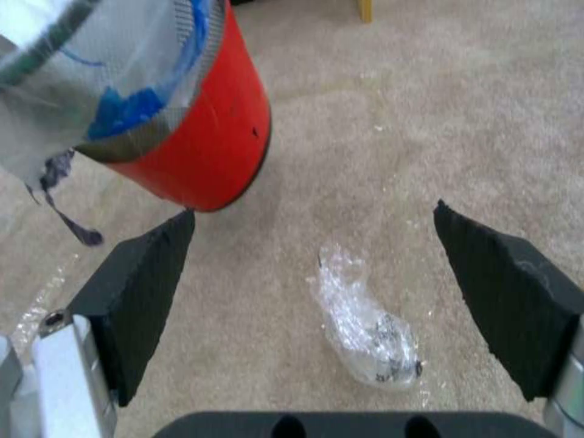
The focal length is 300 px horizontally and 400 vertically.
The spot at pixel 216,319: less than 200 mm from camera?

No.

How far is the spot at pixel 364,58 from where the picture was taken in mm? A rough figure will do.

731

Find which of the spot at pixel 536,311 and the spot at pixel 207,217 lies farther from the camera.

spot at pixel 207,217

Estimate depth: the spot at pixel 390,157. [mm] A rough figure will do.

491

